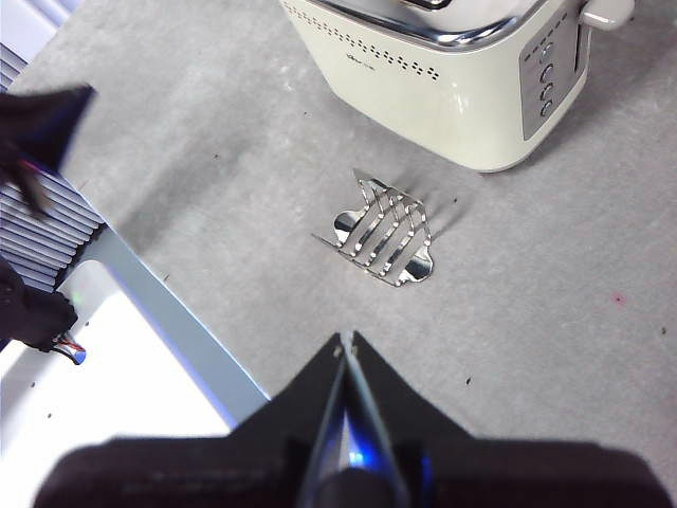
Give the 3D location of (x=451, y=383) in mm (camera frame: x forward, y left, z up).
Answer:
(393, -86, -108)

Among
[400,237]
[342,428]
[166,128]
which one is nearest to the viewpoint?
[342,428]

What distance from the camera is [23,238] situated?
4.915 feet

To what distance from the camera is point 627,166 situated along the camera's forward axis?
1.321ft

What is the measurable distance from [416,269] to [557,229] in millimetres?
125

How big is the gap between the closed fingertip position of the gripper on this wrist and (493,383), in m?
0.293

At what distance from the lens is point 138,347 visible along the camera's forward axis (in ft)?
1.694

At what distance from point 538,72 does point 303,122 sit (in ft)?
0.938

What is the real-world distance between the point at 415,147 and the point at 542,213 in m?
0.142

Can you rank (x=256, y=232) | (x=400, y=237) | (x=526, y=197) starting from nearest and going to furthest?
(x=526, y=197) < (x=400, y=237) < (x=256, y=232)

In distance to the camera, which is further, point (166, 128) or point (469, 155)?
point (166, 128)

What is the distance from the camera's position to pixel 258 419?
8.4 centimetres

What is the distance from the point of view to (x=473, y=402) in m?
0.382

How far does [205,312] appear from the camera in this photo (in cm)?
50.6

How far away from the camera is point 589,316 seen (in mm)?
374

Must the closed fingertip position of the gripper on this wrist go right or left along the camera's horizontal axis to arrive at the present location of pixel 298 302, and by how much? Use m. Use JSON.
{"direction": "left", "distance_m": 0.049}

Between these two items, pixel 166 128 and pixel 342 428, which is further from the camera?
pixel 166 128

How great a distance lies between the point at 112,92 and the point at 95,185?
0.512 feet

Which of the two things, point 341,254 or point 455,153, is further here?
point 341,254

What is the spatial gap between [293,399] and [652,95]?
0.456m

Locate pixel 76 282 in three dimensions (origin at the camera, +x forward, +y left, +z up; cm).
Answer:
(58.5, 33.0, -3.6)

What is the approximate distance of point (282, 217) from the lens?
51.4 cm

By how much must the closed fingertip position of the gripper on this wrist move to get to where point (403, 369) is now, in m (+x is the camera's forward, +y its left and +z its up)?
(0.288, -0.048, -0.072)

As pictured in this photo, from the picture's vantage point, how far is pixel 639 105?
417 mm

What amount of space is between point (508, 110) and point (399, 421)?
1.032 ft

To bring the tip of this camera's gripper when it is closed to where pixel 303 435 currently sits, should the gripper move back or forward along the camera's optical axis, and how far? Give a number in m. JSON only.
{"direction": "back", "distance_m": 0.045}

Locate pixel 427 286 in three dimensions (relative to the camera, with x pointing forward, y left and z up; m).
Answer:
(0.430, -0.073, -0.031)
